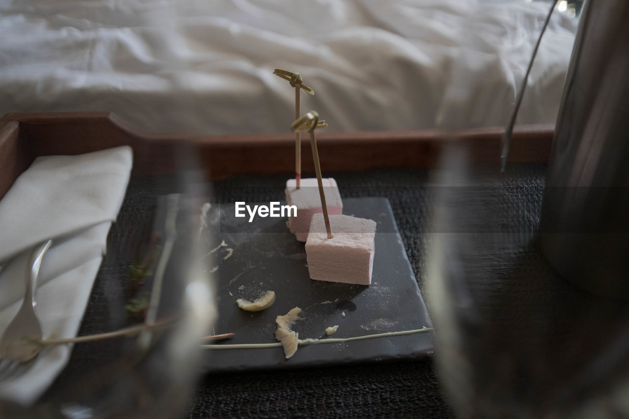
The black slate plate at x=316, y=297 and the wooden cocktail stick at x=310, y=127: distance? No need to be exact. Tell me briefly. My estimate is 0.09 m.
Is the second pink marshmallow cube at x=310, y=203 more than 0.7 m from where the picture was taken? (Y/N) N.
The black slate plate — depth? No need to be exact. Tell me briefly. About 0.33 m from the camera.
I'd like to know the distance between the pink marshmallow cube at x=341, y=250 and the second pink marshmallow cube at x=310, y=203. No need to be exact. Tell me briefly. It comes to 0.04 m.
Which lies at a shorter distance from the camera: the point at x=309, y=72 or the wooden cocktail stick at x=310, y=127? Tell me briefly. It looks like the wooden cocktail stick at x=310, y=127 is nearer.
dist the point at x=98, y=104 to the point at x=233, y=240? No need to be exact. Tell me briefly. About 0.13 m, straight-line.
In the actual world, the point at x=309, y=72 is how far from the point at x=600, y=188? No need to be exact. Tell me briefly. Just about 0.24 m.
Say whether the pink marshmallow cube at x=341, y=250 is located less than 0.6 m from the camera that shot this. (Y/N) Y.
